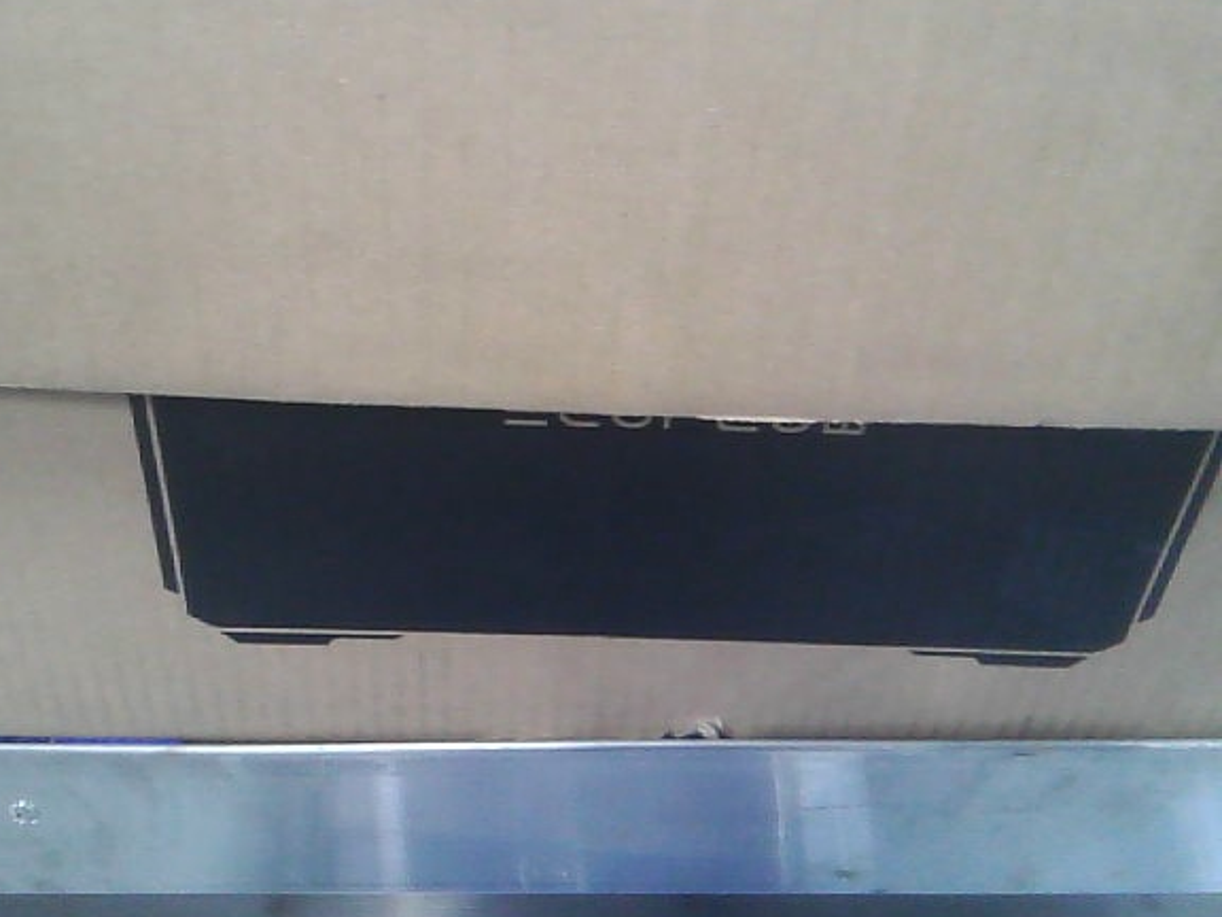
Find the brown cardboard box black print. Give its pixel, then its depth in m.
(378, 410), 0.240 m
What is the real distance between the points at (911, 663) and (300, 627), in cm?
16.3
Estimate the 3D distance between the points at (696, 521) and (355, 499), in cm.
8.3
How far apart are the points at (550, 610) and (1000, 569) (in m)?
0.11
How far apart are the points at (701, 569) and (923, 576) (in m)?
0.06
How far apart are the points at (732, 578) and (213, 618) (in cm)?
13.5
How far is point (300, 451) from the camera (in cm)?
24.5
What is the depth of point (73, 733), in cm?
29.2
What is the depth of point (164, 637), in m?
0.27
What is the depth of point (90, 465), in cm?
24.7
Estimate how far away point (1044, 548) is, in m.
0.26
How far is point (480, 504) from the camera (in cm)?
25.3
